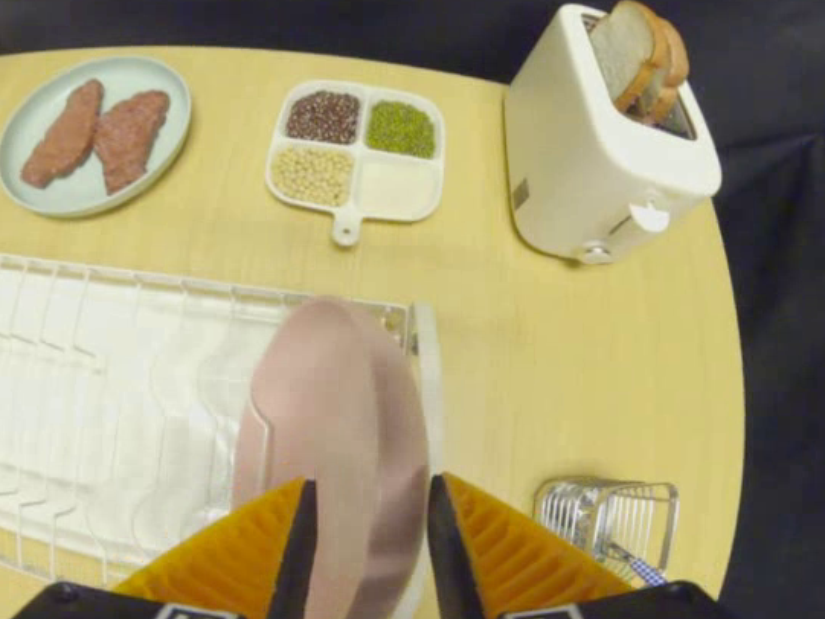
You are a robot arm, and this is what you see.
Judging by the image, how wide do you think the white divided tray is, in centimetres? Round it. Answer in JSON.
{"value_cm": 17}
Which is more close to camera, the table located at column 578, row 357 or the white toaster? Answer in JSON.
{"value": "white toaster"}
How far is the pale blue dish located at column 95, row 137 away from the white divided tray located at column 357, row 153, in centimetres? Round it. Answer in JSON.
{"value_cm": 27}
